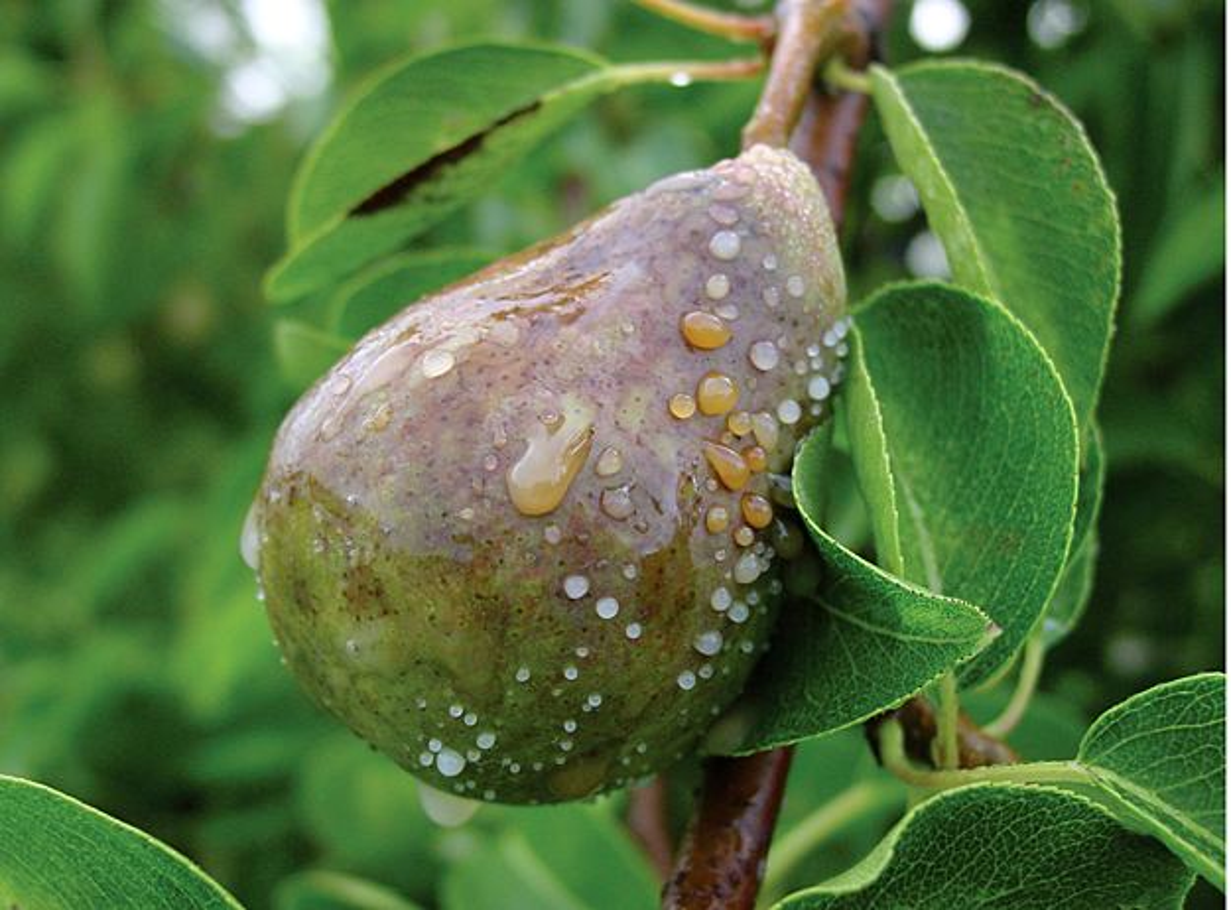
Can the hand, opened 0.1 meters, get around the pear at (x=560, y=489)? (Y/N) Y.
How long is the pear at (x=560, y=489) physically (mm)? 73 millimeters.
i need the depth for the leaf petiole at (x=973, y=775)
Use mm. 253 millimeters.
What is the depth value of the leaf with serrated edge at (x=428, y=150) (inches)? 12 inches.
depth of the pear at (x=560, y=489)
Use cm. 24 centimeters.
